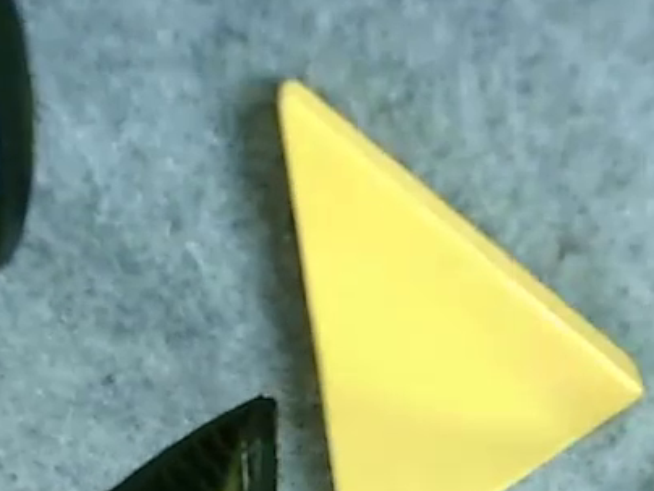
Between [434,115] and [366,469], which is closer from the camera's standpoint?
[434,115]

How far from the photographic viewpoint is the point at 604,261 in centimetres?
10.7

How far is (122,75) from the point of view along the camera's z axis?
102 mm

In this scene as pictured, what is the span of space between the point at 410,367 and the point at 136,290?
0.046 m

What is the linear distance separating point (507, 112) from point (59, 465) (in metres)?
0.106

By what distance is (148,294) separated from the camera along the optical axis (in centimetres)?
12.0

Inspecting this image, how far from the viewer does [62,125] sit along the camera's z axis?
10.7 cm

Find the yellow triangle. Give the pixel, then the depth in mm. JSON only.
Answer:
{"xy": [436, 339], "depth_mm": 108}

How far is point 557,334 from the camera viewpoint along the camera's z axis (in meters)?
0.105

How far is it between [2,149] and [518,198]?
68 mm

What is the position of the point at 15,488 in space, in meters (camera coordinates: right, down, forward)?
(-0.063, 0.049, 0.145)

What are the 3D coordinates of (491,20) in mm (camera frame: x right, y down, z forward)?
(21, -28, 93)

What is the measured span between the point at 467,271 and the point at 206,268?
0.041 meters

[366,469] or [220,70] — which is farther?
[366,469]

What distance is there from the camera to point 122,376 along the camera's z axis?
5.09 inches

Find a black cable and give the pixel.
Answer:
[12,89]

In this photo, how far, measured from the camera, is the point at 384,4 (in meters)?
0.094

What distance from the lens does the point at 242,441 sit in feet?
0.355

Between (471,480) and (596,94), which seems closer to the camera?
(596,94)
